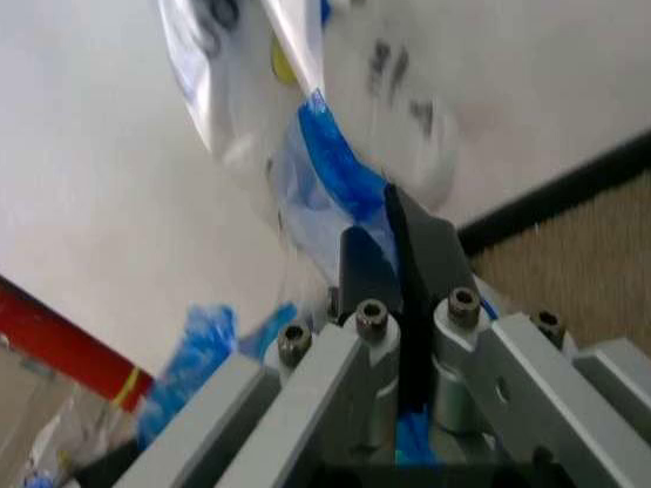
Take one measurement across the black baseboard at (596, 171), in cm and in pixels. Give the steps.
Actual span ≈ 3.8 cm
Endpoints: (591, 161), (605, 188)
Span in pixels = √((605 − 591)² + (188 − 161)²) = 30 px
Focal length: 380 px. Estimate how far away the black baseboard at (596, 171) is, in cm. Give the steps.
Depth = focal length × actual span / span in pixels = 380 × 3.8 / 30 = 48.1 cm
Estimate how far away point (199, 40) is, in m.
0.385
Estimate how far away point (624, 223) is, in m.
0.476
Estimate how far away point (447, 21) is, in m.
0.409
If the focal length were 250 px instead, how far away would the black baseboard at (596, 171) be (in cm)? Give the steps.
Depth = focal length × actual span / span in pixels = 250 × 3.8 / 30 = 31.7 cm
